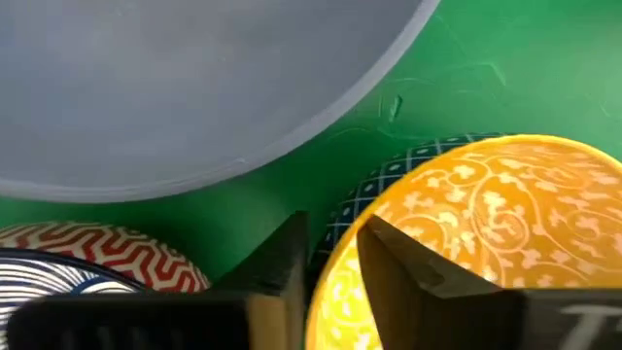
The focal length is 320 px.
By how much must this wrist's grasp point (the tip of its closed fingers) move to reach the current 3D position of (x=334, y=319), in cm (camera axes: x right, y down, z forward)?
(-0.2, 3.3, 0.5)

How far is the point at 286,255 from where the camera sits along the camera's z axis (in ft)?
0.24

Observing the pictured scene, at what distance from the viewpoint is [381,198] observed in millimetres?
92

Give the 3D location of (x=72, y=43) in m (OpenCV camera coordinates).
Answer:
(-0.095, -0.053, 0.124)

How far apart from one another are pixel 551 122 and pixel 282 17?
0.13 meters

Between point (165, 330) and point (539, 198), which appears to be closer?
point (165, 330)

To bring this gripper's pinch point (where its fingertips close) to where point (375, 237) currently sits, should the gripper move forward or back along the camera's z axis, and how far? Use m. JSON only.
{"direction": "back", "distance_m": 0.022}

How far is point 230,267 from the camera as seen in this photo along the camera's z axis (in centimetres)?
14.8

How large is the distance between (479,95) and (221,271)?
0.15 metres

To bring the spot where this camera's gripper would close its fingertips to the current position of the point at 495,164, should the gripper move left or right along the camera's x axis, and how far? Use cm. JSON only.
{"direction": "right", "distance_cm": 5.7}

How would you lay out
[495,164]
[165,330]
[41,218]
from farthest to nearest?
[41,218]
[495,164]
[165,330]

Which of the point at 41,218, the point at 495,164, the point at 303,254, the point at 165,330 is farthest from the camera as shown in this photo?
the point at 41,218

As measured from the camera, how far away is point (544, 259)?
124mm

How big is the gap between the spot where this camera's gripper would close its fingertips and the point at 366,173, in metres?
0.04

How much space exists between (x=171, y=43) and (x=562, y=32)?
17.1cm

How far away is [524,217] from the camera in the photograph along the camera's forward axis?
12.4 centimetres

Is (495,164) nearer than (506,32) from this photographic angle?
Yes

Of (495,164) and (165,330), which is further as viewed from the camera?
(495,164)

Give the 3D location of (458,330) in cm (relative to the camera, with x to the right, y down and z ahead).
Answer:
(2.4, 2.5, 5.1)

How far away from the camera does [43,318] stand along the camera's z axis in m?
0.03

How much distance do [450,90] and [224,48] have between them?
0.10 m

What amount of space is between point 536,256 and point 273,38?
0.452ft

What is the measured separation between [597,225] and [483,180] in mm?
41

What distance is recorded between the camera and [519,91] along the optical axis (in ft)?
0.48

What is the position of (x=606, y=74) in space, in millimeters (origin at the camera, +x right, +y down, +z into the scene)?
(135, -47, 143)

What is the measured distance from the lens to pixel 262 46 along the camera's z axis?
0.421 ft

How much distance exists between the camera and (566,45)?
0.14m
